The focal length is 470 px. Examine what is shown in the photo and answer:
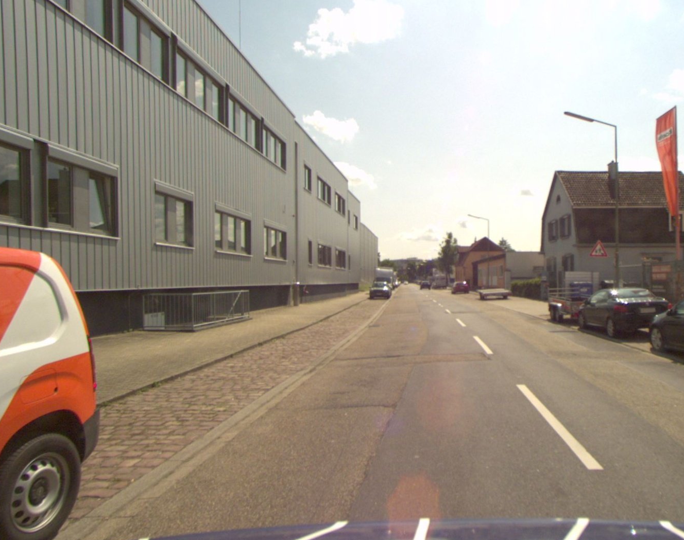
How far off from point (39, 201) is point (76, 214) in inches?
40.0

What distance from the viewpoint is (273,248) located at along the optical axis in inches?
998

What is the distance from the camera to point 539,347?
10.1 metres

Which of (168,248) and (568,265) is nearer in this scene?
(168,248)

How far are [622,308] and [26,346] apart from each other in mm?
12210

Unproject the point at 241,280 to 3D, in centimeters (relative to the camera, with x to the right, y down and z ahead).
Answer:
(-388, 46, 2051)

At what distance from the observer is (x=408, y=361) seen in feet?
31.4

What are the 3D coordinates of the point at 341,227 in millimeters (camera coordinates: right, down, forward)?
(397, -3706, 41701)

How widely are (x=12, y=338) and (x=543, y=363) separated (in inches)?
301

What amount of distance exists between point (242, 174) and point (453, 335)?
41.2ft

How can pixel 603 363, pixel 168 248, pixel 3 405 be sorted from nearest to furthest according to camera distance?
1. pixel 3 405
2. pixel 603 363
3. pixel 168 248

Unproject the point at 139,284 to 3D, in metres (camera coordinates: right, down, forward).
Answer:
(-5.38, 0.44, 14.22)

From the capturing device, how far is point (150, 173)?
14.7 meters

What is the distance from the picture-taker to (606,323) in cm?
1184

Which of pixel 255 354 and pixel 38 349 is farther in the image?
pixel 255 354

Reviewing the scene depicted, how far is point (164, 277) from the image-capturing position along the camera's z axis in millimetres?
15188

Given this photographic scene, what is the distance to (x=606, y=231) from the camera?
31.3 meters

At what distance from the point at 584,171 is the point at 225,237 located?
29700mm

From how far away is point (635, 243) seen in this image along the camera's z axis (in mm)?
30846

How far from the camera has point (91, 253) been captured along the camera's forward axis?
12352 mm

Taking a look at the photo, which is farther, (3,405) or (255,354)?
(255,354)

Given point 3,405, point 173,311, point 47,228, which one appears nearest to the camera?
point 3,405

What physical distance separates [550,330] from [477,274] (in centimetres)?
4989
